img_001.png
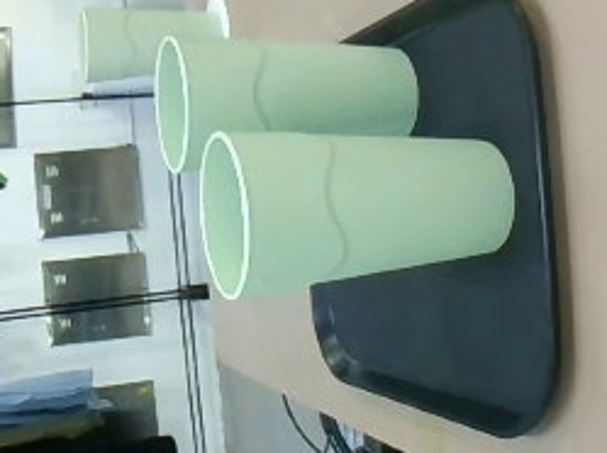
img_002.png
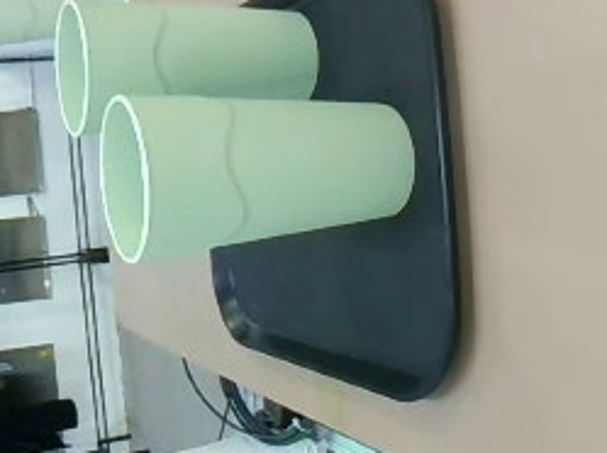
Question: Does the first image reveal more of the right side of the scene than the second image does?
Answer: No

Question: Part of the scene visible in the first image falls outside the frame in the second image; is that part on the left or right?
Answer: Left

